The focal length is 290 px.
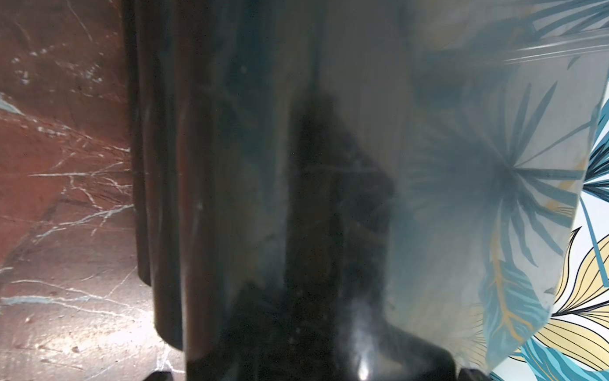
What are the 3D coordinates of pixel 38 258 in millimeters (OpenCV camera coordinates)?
(-155, 38, 174)

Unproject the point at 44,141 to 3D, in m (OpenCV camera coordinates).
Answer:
(-0.144, -0.025, 0.171)

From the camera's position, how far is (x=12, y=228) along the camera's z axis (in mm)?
167

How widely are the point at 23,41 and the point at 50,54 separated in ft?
0.04

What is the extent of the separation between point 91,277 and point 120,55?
13.0 cm

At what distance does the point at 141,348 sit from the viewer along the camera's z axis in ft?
0.69

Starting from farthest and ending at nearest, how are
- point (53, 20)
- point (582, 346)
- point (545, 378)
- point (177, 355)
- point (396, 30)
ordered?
1. point (545, 378)
2. point (582, 346)
3. point (177, 355)
4. point (53, 20)
5. point (396, 30)

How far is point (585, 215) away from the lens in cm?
59.6

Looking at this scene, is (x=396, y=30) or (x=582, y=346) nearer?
(x=396, y=30)

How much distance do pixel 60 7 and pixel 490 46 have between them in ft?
0.68

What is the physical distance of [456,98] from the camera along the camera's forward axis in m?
0.09

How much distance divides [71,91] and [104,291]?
0.12 metres

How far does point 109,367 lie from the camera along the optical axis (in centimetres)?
20.0

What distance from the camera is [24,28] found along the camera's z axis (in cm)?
16.2

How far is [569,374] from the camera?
0.57 meters

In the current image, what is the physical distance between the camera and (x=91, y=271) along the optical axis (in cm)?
18.9

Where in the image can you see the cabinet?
(281,181)

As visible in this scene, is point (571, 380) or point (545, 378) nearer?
point (571, 380)
